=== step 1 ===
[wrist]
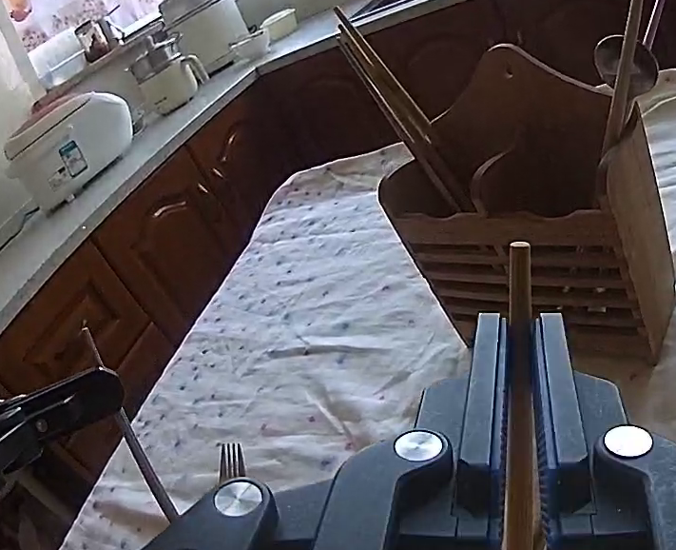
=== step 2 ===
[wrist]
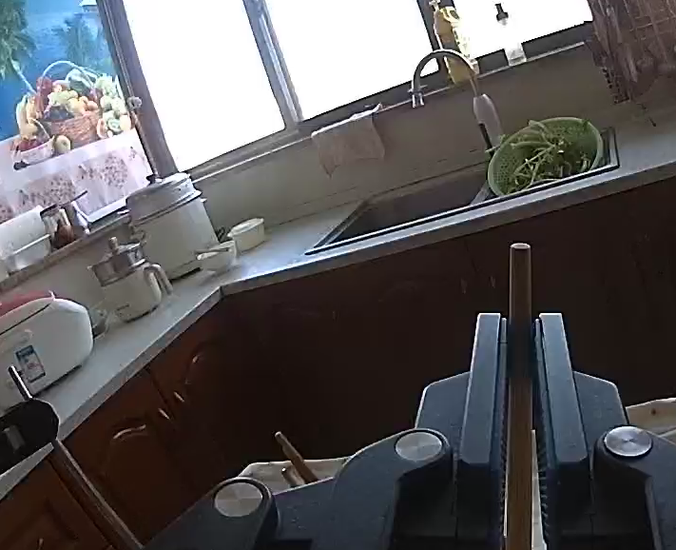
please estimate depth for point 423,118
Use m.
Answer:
1.743 meters
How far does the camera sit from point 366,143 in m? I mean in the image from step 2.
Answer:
1.849 meters
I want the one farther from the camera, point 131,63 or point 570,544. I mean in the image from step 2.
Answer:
point 131,63
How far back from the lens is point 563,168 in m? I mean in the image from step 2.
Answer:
1.310 meters
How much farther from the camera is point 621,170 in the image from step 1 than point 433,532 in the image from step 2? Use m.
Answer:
0.182 meters
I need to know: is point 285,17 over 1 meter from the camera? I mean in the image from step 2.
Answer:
yes
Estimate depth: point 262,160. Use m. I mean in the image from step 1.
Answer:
1.606 meters
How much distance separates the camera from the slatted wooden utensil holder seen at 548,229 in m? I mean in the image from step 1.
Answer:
0.285 meters
